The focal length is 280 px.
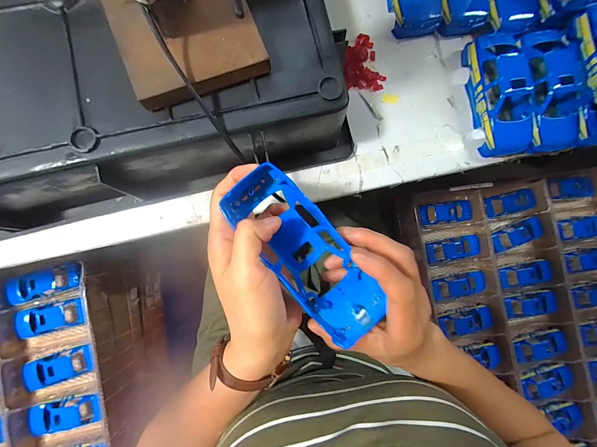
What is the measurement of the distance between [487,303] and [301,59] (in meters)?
0.656

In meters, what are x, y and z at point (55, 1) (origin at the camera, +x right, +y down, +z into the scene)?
(-0.191, -0.174, 0.222)

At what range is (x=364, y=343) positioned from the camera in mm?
223

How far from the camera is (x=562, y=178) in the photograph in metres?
0.678

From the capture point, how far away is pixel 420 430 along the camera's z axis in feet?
0.674

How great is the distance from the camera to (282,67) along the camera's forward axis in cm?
22.9

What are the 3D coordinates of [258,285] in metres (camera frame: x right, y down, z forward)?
(-0.024, 0.038, 0.171)

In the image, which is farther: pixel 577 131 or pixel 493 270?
pixel 493 270

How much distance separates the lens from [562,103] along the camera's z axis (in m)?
0.326

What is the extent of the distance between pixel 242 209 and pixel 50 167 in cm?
14.6

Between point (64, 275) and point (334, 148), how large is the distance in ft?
1.755

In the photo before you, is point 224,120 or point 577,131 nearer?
point 224,120

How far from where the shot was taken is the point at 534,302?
0.629 metres

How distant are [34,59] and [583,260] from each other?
39.20 inches

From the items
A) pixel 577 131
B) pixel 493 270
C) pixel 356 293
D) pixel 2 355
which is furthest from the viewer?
pixel 493 270

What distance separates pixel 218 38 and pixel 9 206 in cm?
23.7

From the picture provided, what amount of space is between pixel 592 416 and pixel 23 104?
1065mm

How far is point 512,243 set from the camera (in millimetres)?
635

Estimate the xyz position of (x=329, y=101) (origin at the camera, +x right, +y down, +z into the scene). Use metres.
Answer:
(0.025, -0.098, 0.227)

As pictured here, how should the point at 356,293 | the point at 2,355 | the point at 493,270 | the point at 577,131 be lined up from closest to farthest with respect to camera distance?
the point at 356,293
the point at 577,131
the point at 2,355
the point at 493,270

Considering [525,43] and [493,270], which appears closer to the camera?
[525,43]

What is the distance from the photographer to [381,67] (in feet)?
1.071

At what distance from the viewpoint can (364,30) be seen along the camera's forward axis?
1.075ft
